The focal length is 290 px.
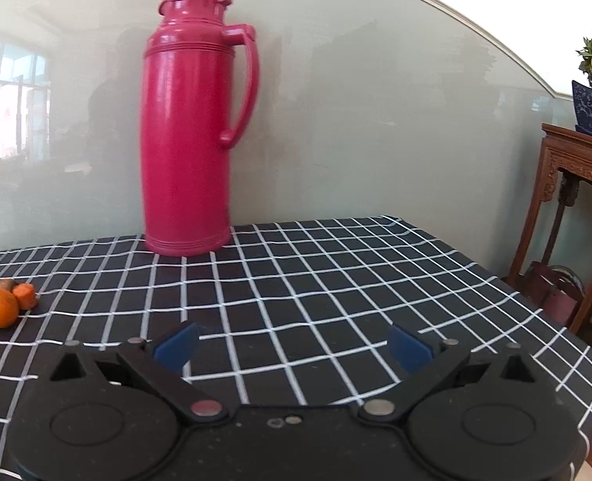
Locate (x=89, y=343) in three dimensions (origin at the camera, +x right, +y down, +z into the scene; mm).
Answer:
(-185, 89, 200)

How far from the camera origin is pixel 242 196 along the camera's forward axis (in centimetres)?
49.6

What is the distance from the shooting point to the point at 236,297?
0.297 metres

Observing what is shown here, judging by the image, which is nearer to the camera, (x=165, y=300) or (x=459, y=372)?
(x=459, y=372)

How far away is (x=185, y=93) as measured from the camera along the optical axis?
306mm

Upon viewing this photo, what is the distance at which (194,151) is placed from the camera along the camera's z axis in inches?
13.31

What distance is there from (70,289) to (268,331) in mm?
243

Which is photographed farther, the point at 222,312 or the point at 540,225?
the point at 540,225

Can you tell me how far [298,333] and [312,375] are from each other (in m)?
0.050

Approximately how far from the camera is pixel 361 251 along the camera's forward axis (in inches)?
16.73

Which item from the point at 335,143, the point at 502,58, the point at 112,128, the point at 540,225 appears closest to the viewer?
the point at 112,128

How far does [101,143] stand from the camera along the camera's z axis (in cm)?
37.9

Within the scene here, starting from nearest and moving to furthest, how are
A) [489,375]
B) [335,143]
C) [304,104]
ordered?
[489,375] < [304,104] < [335,143]

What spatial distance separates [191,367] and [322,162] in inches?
16.74

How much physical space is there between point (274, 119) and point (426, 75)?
0.367 meters

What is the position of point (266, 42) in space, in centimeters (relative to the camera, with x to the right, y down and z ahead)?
(-4.9, -33.5, 41.0)

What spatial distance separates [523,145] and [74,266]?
1.204m

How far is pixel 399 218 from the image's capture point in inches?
22.75

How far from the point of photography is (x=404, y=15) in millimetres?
455

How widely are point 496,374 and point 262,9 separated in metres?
0.551

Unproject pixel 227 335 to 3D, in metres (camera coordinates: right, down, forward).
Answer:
(-0.060, 0.082, 0.239)

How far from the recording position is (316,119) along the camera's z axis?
49.1cm

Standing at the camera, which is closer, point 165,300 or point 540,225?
point 165,300
